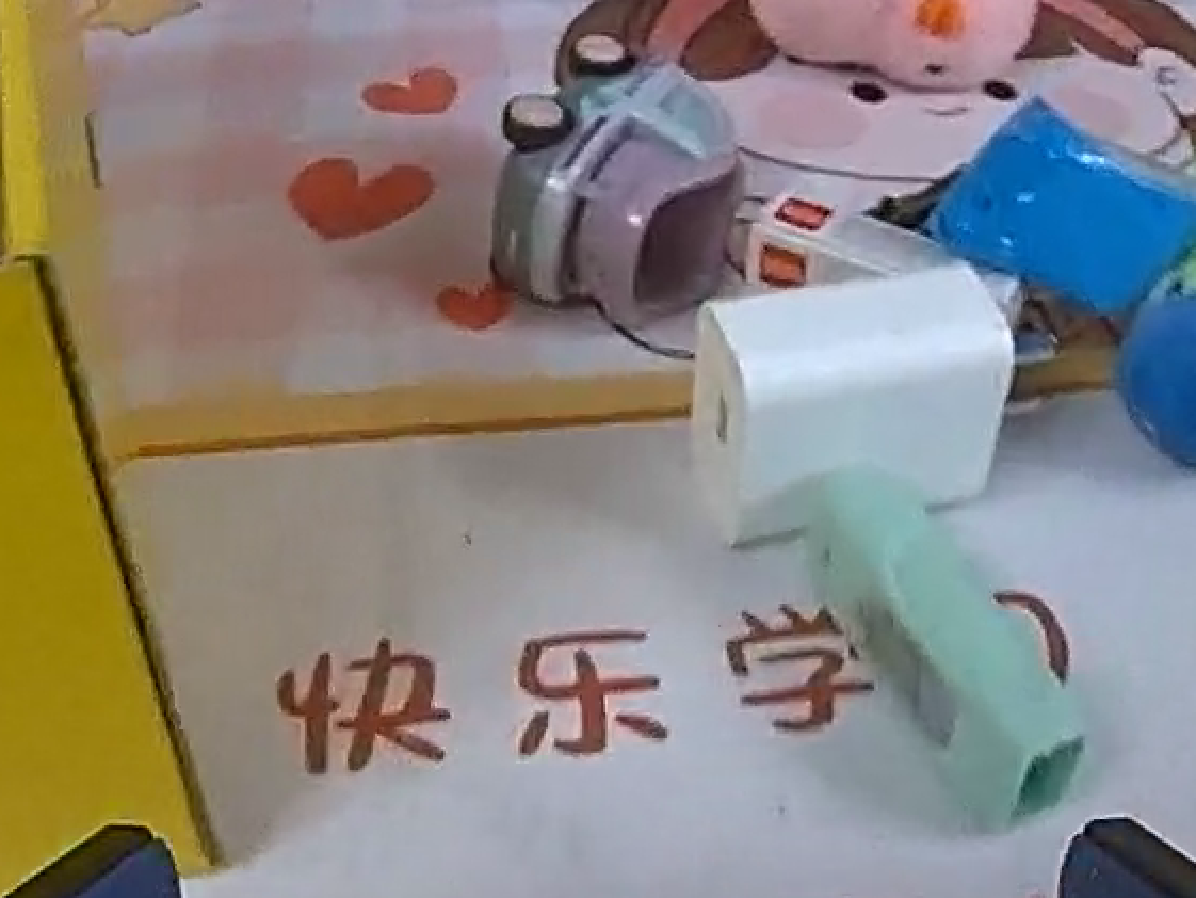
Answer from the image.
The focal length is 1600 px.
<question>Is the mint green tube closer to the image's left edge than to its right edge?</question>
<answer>No.</answer>
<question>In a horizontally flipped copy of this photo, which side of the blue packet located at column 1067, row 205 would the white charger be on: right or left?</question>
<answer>Right.</answer>
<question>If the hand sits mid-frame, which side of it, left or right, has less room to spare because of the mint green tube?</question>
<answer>Right.</answer>
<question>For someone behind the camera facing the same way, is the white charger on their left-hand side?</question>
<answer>No.</answer>
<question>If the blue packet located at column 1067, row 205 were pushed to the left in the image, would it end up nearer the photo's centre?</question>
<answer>Yes.</answer>
